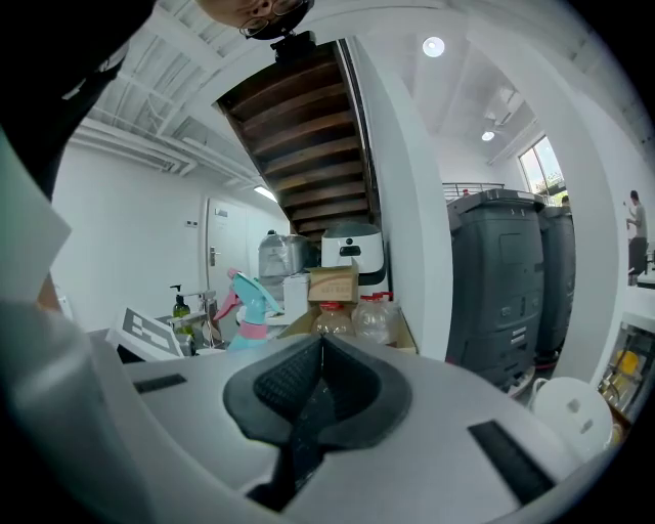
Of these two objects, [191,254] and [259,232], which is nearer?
[191,254]

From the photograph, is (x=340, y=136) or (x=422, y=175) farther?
(x=340, y=136)

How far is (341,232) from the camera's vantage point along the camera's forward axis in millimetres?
1214

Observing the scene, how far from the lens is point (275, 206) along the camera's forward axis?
3907 millimetres

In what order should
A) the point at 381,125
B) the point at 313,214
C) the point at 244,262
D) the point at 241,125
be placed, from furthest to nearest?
1. the point at 244,262
2. the point at 313,214
3. the point at 241,125
4. the point at 381,125

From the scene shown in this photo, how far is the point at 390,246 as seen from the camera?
4.351ft

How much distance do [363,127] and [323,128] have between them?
61.2 centimetres

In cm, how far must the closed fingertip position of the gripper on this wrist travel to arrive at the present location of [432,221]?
48.0

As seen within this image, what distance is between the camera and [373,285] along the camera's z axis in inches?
44.43

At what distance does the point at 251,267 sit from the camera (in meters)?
3.08

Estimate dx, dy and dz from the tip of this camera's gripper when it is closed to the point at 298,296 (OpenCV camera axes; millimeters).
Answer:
(-190, 195, 913)

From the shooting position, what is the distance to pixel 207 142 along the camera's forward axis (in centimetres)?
150.9

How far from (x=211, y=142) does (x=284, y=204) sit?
142.1 cm

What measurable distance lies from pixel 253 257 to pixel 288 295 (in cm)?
253.5

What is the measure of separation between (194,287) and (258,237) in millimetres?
1731

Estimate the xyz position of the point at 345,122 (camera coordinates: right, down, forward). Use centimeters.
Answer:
(17.0, -129.8, 117.0)

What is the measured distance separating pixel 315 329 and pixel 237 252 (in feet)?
8.67

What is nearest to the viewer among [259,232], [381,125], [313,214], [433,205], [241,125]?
[433,205]

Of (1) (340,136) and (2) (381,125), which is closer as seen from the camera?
(2) (381,125)

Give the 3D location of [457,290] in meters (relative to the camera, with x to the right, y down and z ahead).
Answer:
(0.580, 0.135, 0.561)

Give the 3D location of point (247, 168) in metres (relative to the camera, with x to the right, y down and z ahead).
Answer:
(-1.299, -1.482, 2.127)

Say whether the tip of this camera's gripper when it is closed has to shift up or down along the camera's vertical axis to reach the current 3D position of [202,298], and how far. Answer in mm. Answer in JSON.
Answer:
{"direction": "down", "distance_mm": 59}

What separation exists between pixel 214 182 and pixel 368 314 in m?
3.16

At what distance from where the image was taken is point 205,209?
83.83 inches

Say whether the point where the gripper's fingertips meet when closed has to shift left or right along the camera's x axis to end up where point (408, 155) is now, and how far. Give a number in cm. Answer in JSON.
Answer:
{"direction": "right", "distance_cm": 27.8}

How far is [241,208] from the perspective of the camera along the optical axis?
2.85 meters

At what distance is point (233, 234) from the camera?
8.892ft
